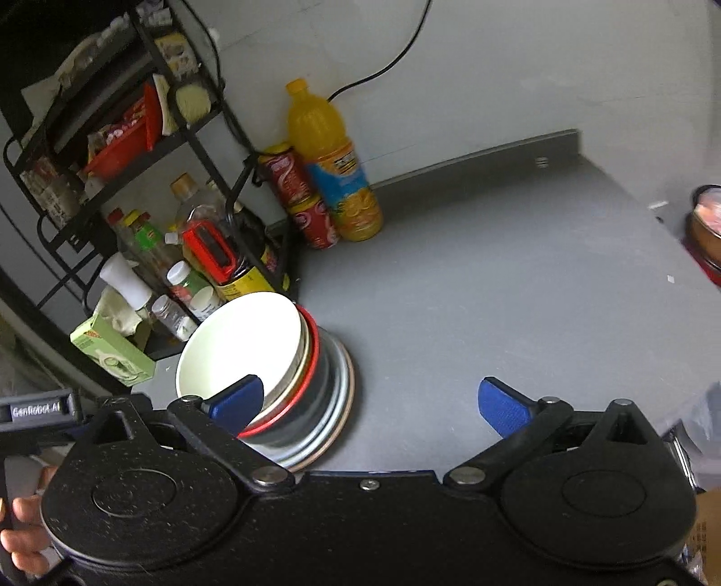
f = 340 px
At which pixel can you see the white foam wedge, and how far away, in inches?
I can't spot any white foam wedge.
